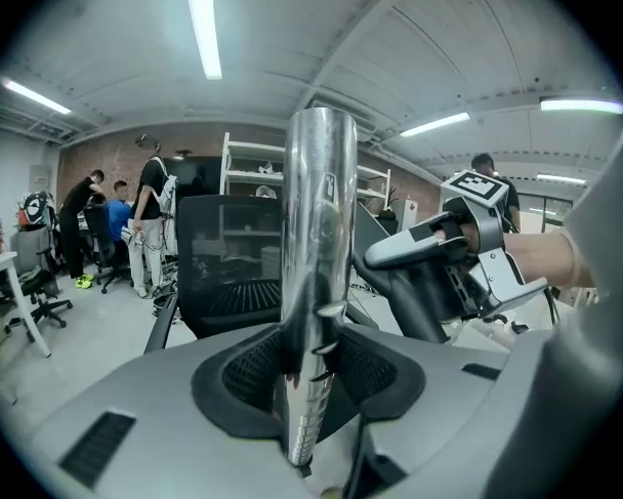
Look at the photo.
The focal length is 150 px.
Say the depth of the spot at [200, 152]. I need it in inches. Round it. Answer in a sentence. The distance between the lens and the spot at [200, 152] is 86 inches.
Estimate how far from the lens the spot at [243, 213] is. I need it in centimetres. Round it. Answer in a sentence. From the viewpoint of this photo, the spot at [243, 213] is 57 centimetres away.
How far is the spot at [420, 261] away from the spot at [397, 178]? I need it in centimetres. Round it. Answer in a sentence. Going straight from the spot at [420, 261] to the spot at [397, 178] covers 488 centimetres.
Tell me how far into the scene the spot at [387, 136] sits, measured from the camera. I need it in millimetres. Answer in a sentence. From the lens, the spot at [387, 136] is about 2765 millimetres away.
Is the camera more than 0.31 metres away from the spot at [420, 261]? no
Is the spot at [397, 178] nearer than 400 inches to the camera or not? yes
